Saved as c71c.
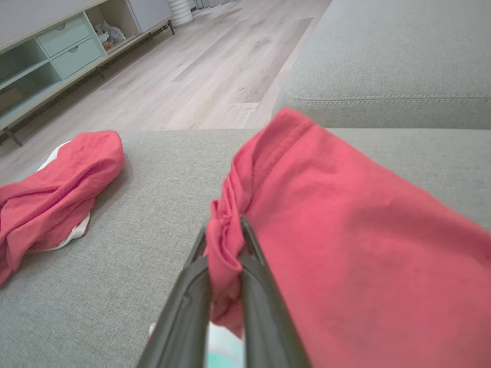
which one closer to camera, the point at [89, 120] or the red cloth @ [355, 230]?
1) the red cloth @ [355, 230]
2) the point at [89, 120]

1)

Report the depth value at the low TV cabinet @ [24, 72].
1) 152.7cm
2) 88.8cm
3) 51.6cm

1)

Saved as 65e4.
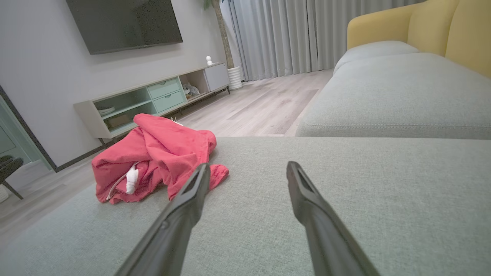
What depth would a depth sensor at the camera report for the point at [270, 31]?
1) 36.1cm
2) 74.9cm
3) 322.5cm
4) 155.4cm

3)

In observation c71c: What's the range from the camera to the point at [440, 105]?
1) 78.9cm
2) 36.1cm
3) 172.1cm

2)

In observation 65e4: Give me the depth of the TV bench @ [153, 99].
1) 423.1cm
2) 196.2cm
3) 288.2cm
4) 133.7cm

2)

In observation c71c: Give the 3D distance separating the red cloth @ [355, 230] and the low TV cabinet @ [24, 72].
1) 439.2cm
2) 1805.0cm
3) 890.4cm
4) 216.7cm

4)

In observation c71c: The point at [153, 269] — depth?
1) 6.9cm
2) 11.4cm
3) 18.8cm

3)

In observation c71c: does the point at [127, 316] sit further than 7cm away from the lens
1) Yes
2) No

1)

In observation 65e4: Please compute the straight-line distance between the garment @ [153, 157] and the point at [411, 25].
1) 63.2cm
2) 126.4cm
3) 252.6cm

3)

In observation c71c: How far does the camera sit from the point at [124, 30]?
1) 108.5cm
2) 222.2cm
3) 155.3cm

2)

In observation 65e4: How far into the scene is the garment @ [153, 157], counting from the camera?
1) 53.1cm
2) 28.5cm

2)

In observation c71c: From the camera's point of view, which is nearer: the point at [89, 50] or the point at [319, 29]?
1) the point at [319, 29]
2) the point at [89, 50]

1)

